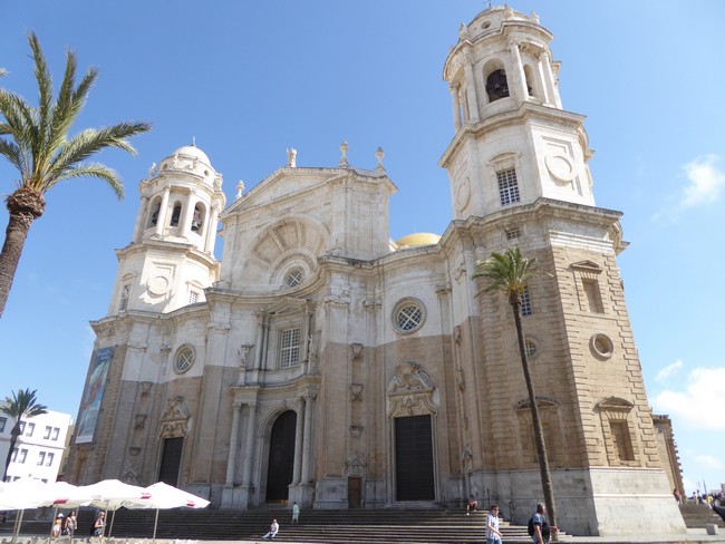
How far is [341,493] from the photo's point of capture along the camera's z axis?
26.0 m

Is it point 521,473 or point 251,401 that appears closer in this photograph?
point 521,473

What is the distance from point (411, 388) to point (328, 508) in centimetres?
700

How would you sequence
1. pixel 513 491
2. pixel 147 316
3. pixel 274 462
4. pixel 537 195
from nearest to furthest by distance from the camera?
1. pixel 513 491
2. pixel 537 195
3. pixel 274 462
4. pixel 147 316

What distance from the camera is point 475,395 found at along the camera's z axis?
23.1 m

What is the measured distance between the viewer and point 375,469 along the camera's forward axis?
2703 centimetres

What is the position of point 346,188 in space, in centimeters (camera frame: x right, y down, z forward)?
(-101, -521, 3359)

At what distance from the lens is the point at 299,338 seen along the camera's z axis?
33656 mm

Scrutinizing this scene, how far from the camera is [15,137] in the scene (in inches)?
589

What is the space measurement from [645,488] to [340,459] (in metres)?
13.6

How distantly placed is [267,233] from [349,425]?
15883 millimetres

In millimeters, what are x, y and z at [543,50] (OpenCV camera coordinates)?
(10664, -13026, 31500)

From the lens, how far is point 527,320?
23.3 m

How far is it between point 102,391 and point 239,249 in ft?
43.7

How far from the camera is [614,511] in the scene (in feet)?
63.2

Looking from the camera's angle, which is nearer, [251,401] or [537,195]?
[537,195]

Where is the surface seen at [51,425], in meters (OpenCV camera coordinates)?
(-41.41, 20.45, 71.38)

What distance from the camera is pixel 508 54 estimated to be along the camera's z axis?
3122cm

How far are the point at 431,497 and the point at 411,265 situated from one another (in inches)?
473

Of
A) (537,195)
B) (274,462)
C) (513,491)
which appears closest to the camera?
(513,491)

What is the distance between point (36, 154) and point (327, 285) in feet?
57.9

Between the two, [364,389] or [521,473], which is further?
[364,389]

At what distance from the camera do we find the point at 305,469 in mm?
28281
